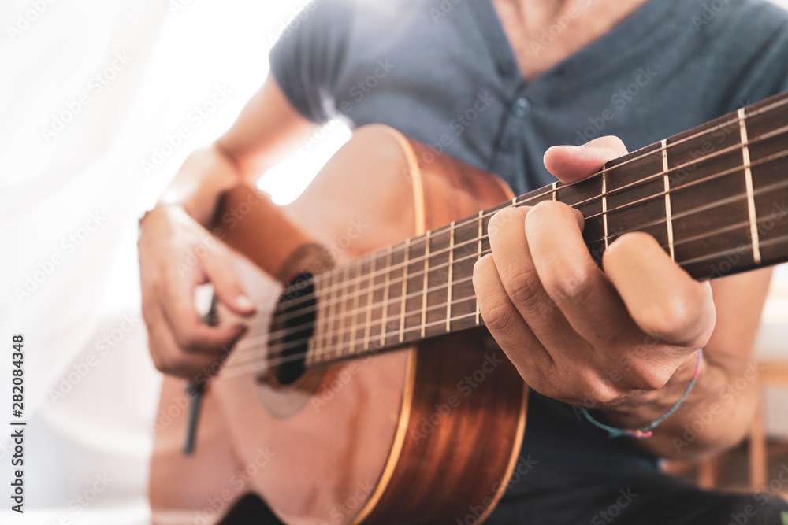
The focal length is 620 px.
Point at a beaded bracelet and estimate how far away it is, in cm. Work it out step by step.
Position in the image: (652, 425)
Edges: (607, 433), (699, 373)
Size in the image = sqrt((699 - 607)^2 + (433 - 373)^2) = 110 px
Actual size ≈ 6.0 cm
Depth = focal length * actual size / size in the image = 620 * 6.0 / 110 = 33.8 cm
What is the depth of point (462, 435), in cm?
35.8
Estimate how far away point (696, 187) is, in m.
0.223
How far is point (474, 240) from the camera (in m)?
0.297
